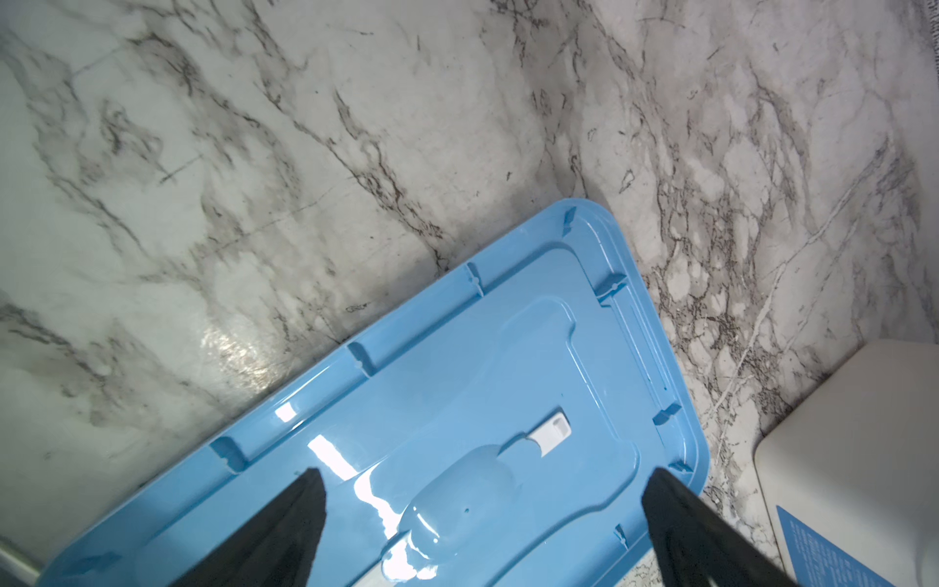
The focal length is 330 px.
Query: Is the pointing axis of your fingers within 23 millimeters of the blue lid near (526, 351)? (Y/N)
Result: N
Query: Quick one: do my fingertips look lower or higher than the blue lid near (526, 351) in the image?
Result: The fingertips are lower in the image.
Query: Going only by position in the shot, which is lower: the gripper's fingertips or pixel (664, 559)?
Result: Pixel (664, 559) is lower in the shot.
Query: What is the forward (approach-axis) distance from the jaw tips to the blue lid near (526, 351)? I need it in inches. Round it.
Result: The blue lid near (526, 351): 4 inches.
